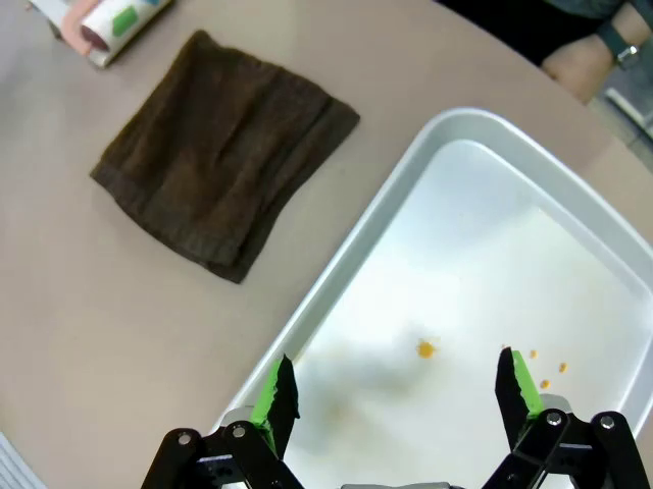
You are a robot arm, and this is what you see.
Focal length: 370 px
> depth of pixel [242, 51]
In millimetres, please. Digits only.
280
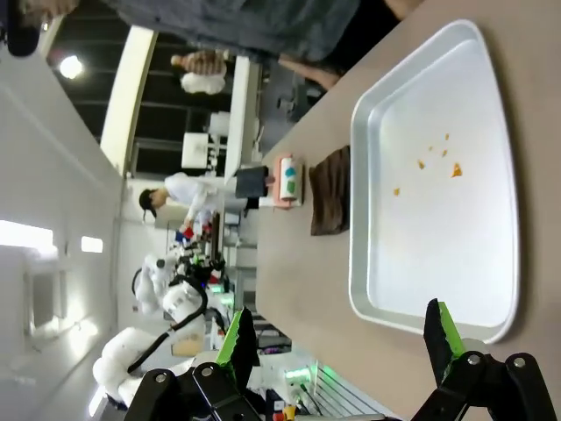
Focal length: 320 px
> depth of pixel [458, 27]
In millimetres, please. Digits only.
293
